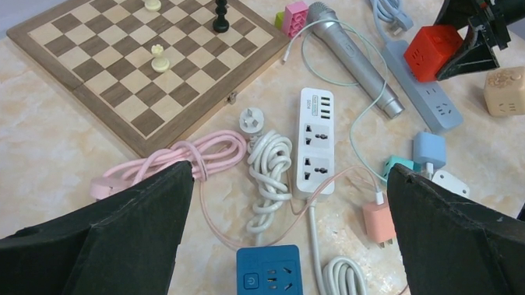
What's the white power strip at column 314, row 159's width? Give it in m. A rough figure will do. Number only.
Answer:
0.05
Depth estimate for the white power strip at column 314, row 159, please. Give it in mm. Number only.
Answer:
438
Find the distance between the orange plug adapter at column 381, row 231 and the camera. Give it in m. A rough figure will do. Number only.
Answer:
0.40
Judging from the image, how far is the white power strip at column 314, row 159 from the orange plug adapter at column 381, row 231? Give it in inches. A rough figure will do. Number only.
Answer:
5
